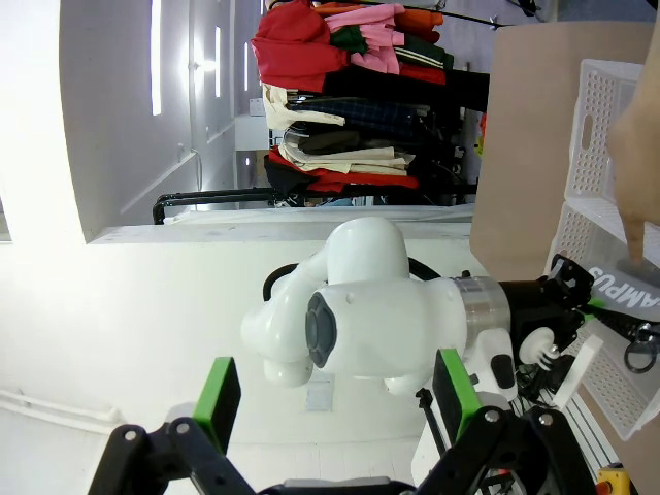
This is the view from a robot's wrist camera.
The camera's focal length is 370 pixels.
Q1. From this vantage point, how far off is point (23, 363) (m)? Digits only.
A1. 2.36

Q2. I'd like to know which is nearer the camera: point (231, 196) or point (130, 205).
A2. point (231, 196)

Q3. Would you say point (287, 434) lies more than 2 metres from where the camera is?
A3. yes

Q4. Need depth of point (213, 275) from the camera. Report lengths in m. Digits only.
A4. 1.91

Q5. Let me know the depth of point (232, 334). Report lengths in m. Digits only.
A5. 2.09

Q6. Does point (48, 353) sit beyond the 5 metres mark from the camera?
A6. no

